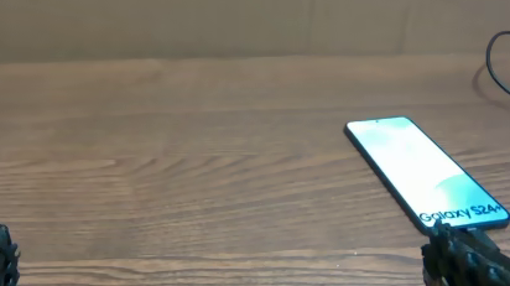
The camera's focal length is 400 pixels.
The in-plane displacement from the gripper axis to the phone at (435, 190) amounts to 0.195 m right and 0.144 m down.
